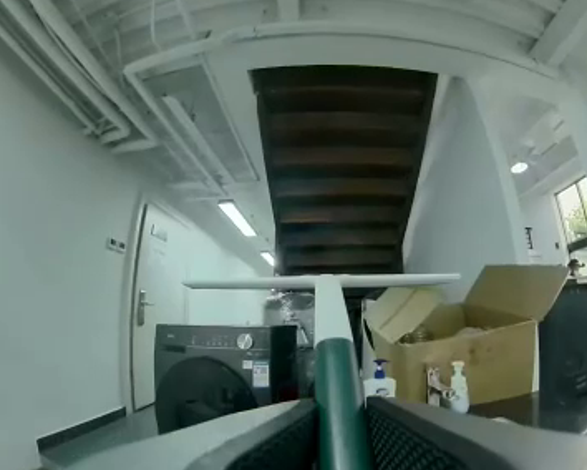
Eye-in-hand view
Question: Where along the depth axis is point (468,100), counting from the camera? (Unit: m)
Answer: 1.30 metres

Question: Depth check: is point (471,341) in front of point (380,198) from the camera's point of view? Yes or no?
Answer: Yes

Question: How far does point (471,341) sit from point (342,193)? (Unit: m)
Answer: 1.62 metres

Question: In this image, which is closer: point (544,283) or point (209,161)?
Answer: Point (544,283)

Question: Please report the distance between the lens and point (342,193). (Unit: m)
Answer: 2.08 metres

